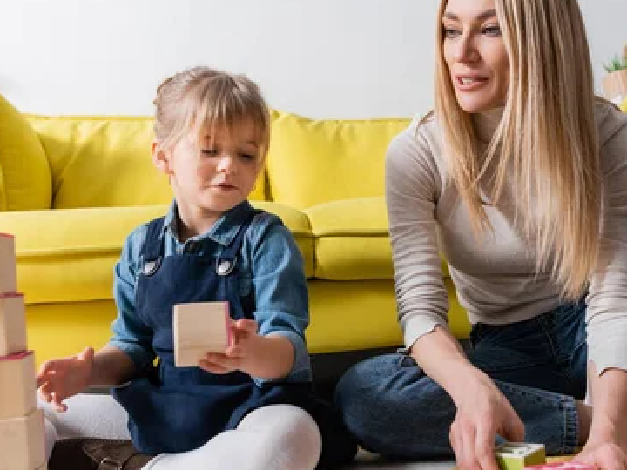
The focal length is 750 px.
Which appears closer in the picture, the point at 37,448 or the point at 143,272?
the point at 37,448

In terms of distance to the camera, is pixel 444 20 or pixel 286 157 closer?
pixel 444 20

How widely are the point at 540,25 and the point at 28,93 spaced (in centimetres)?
174

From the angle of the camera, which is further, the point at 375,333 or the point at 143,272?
the point at 375,333

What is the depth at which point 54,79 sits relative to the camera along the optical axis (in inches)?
89.0

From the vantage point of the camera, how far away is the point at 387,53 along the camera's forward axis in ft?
7.97

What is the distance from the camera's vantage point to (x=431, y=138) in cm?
102

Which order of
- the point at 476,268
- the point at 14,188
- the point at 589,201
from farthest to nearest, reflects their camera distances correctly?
the point at 14,188 → the point at 476,268 → the point at 589,201

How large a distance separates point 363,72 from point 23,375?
1.94 meters

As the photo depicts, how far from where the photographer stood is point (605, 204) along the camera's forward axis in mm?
921

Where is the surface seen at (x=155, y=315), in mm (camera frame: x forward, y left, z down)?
(999, 204, 106)

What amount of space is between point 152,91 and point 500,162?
158 centimetres

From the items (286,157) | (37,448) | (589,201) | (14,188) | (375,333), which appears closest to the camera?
(37,448)

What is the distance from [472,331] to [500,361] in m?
0.11

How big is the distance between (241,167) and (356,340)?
57 centimetres

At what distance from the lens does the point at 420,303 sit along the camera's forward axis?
924mm

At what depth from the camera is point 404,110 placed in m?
2.42

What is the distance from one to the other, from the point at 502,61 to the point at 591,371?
1.29 ft

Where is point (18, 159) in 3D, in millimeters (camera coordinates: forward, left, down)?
(1745, 658, -170)

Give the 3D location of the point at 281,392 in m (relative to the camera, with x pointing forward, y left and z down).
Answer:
(0.92, 0.04, 0.19)

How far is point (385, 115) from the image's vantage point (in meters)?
2.41

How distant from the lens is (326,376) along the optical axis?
59.9 inches

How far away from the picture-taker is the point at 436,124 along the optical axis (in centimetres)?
101
